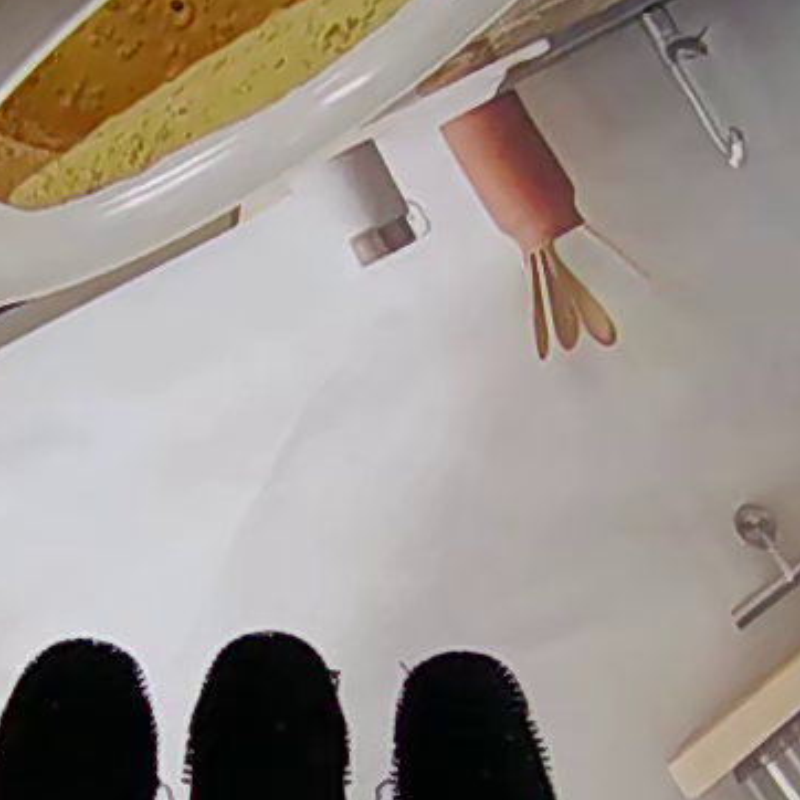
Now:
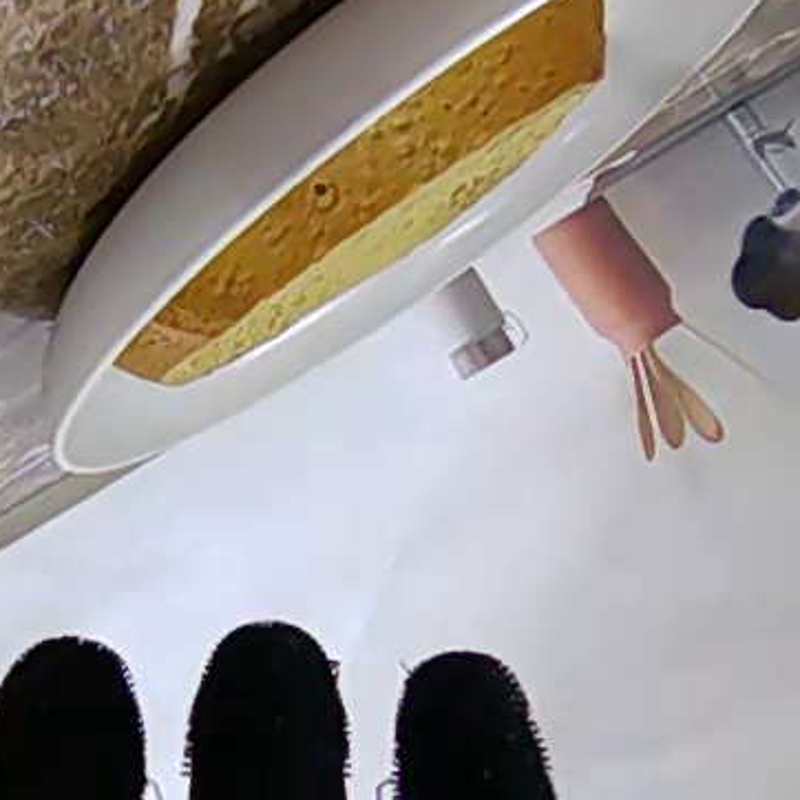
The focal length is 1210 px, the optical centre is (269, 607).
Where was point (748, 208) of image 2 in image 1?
[659, 115]
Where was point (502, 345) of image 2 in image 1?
[404, 234]
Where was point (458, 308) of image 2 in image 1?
[359, 191]
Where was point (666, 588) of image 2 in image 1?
[550, 487]
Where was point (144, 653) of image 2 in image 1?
[24, 523]
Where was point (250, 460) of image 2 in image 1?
[141, 334]
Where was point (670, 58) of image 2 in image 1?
out of view
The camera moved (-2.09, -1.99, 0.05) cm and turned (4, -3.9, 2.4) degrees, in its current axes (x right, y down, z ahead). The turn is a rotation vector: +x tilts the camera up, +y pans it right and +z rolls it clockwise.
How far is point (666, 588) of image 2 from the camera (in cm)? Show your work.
Same point in image 1: (550, 487)
Lens distortion: small
With the camera's turn undone = (550, 487) rotated by (-4, 3.9, -2.4) degrees = (633, 557)
Parallax in x = 633 - 666 = -33 px
Pixels from centre = 633 - 269 = 364 px
Depth = (focal length · move right - pixels from centre · move ahead) / parallax = (1210 · (-2.09) - 364 · 0.05) / (-33) = (-2528.9 - 18.2) / (-33) = -2547.1 / (-33) = 77.2 cm
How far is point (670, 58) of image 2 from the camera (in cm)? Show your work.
Same point in image 1: out of view, so can't triangulate
Depth ≈ 38.0 cm
